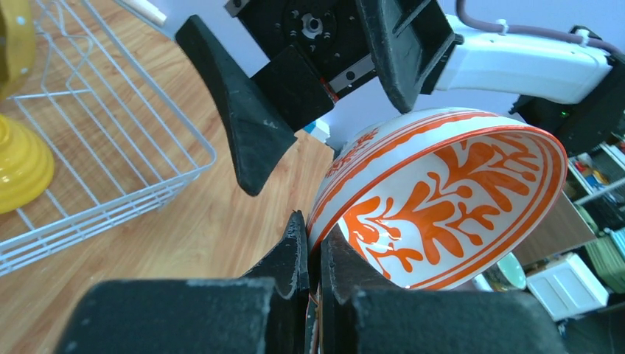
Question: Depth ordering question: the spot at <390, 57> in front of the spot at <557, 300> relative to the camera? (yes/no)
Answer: yes

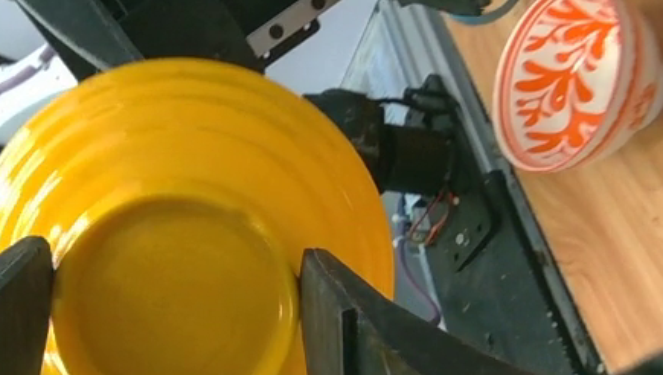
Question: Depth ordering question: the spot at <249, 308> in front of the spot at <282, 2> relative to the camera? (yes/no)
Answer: yes

